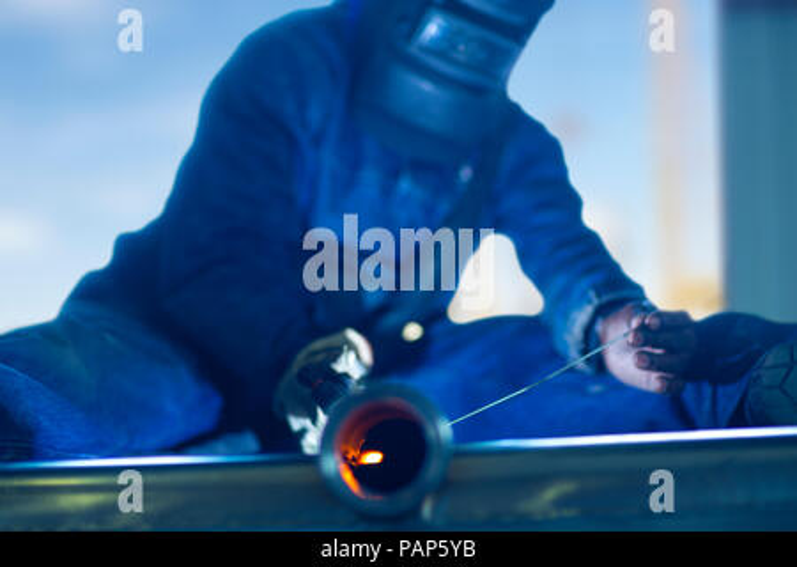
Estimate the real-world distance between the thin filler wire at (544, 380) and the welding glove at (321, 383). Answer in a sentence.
The distance from the thin filler wire at (544, 380) to the welding glove at (321, 383) is 1.0 ft.

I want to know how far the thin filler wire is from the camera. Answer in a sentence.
Seen from the camera, the thin filler wire lies at a depth of 4.5 ft.

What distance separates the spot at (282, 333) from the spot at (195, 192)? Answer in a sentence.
As the crow flies, the spot at (282, 333) to the spot at (195, 192) is 0.7 ft.

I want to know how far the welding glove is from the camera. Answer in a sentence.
The welding glove sits 4.0 ft from the camera.

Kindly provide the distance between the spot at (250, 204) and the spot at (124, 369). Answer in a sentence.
Taking depth into account, the spot at (250, 204) and the spot at (124, 369) are 0.9 ft apart.

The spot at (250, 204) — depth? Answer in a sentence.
The image puts the spot at (250, 204) at a depth of 4.7 ft.

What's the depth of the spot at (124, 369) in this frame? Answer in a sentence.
In camera coordinates, the spot at (124, 369) has a depth of 4.5 ft.

